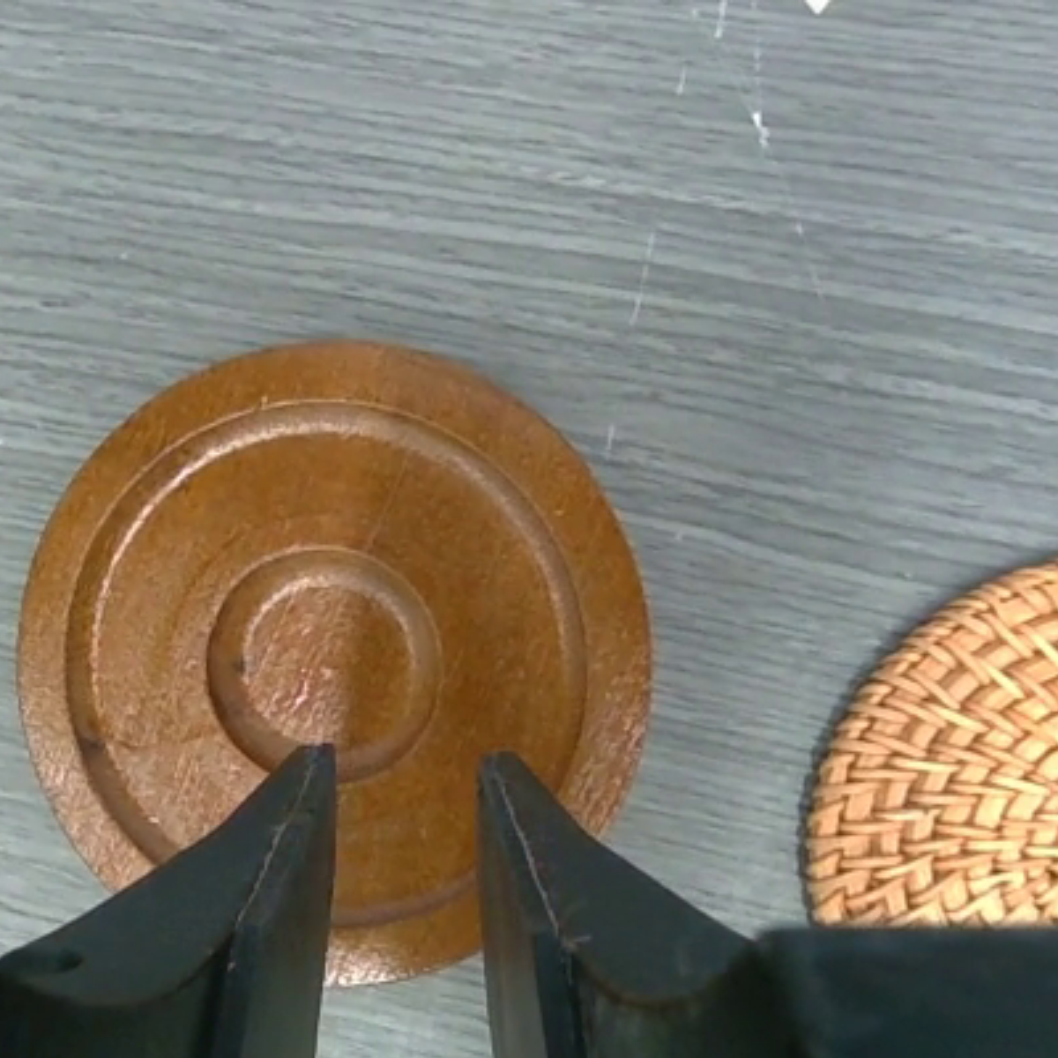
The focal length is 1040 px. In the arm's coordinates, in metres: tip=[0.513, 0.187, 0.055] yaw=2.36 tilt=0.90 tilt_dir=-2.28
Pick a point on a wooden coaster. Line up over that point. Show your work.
Wooden coaster: pixel (339, 543)
Where the gripper would land: (420, 755)
Error right in the image ~ -0.013 m
Error up in the image ~ 0.036 m
Image right, in the arm's axes = (cos(yaw), sin(yaw)) = (cos(2.36), sin(2.36)) = (-0.710, 0.704)
Image up, in the arm's axes = (-sin(yaw), cos(yaw)) = (-0.704, -0.710)
Move = error right * image right + error up * image up = -0.013 * (-0.710, 0.704) + 0.036 * (-0.704, -0.710) = (-0.016, -0.035) m
Target = tip + move = (0.513, 0.187) + (-0.016, -0.035) = (0.497, 0.152) m
Length of the move = sqrt((-0.016)**2 + (-0.035)**2) = 0.038 m
Lined up before moving (within 0.02 m)? 0.038 >= 0.02, so no
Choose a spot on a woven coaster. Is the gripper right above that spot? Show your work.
Woven coaster: pixel (1051, 760)
Where the gripper would land: (420, 755)
Error right in the image ~ 0.103 m
Error up in the image ~ 0.000 m
Image right, in the arm's axes = (cos(yaw), sin(yaw)) = (cos(2.36), sin(2.36)) = (-0.710, 0.704)
Image up, in the arm's axes = (-sin(yaw), cos(yaw)) = (-0.704, -0.710)
Move = error right * image right + error up * image up = 0.103 * (-0.710, 0.704) + 0.000 * (-0.704, -0.710) = (-0.073, 0.073) m
Target = tip + move = (0.513, 0.187) + (-0.073, 0.073) = (0.440, 0.260) m
Length of the move = sqrt((-0.073)**2 + 0.073**2) = 0.103 m
Lined up (within 0.02 m)? 0.103 >= 0.02, so no
